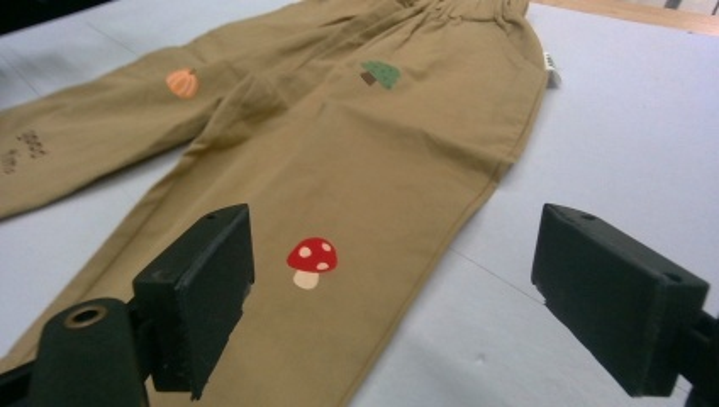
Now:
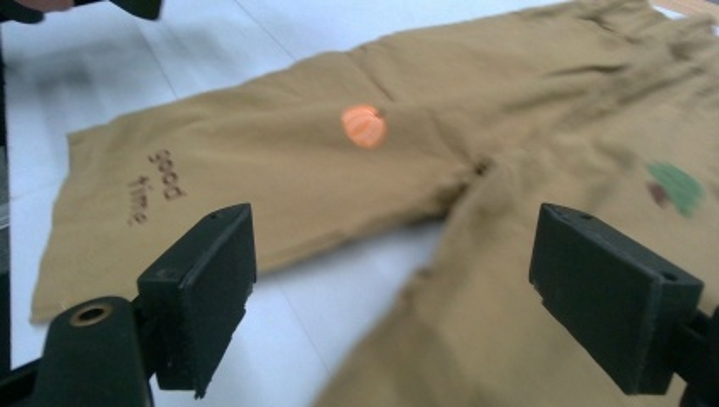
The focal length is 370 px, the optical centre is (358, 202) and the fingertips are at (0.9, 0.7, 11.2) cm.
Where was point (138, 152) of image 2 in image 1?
[8, 135]
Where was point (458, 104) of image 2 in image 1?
[247, 54]
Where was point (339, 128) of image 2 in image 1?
[165, 87]
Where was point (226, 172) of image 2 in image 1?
[81, 133]
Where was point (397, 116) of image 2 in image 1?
[204, 70]
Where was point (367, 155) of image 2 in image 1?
[188, 102]
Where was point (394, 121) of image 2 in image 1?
[202, 74]
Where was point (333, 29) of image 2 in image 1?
[174, 34]
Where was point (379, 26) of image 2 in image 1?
[209, 25]
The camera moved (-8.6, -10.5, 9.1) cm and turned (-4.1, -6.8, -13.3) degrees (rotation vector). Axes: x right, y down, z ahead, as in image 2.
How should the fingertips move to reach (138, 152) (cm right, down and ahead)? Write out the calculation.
In image 1: (8, 135)
Lens distortion: small
Without the rotation = (8, 135) rotated by (4.1, 6.8, 13.3) degrees = (101, 46)
Parallax in y = 46 - 152 = -106 px
Pixels from centre = 46 - 202 = -156 px
Depth = (focal length × move down - pixels from centre × move ahead) / parallax = (370 × (-10.5) - (-156) × 9.1) / (-106) = (-3885 - (-1419.6)) / (-106) = -2465.4 / (-106) = 23.3 cm
Right of the camera ≈ -14.1 cm
Down from the camera ≈ -3.2 cm
Offset = (right, down, depth) - fingertips = (-14.1, -3.2, 23.3) - (0.9, 0.7, 11.2) = (-15.0, -3.9, 12.1) cm
Between the fingers? no
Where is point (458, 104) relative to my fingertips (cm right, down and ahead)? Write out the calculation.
In image 1: (247, 54)
Lens distortion: small
Without the rotation = (247, 54) rotated by (4.1, 6.8, 13.3) degrees = (330, 9)
Parallax in x = 330 - 458 = -128 px
Pixels from centre = 330 - 358 = -28 px
Depth = (focal length × move right - pixels from centre × move ahead) / parallax = (370 × (-8.6) - (-28) × 9.1) / (-128) = (-3182 - (-254.8)) / (-128) = -2927.2 / (-128) = 22.9 cm
Right of the camera = (x - centre x) × depth / focal length = (458 - 358) × 22.9 / 370 = 6.2 cm
Down from the camera = (y - centre y) × depth / focal length = (104 - 202) × 22.9 / 370 = -6.1 cm
Offset = (right, down, depth) - fingertips = (6.2, -6.1, 22.9) - (0.9, 0.7, 11.2) = (5.3, -6.8, 11.7) cm
Between the fingers? no
